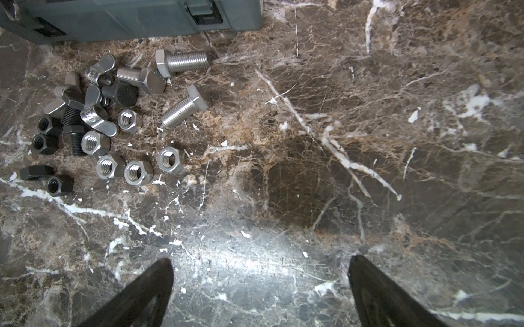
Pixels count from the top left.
How many millimeters is the silver screw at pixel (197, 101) from the camera along each axis? The axes are x right, y down, z forward; give signed x, y, z. Answer: (-59, -53, 172)
Along the camera axes (x right, y down, z forward), how far is the silver nut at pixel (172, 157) from the camera in each direction? Give signed values in millimeters. Answer: (-94, -5, 195)
